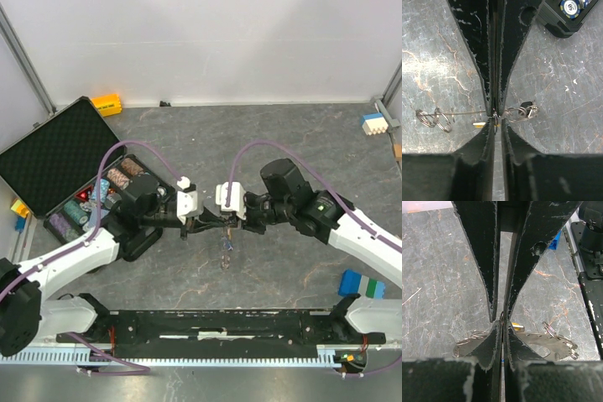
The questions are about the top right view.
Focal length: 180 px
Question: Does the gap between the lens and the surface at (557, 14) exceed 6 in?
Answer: Yes.

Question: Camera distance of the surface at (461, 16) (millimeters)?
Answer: 82 mm.

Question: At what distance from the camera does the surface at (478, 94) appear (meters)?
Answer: 0.333 m.

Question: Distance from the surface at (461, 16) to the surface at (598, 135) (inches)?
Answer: 15.1 in.

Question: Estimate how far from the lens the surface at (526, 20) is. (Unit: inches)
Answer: 3.5 in.

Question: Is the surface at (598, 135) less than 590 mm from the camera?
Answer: Yes.

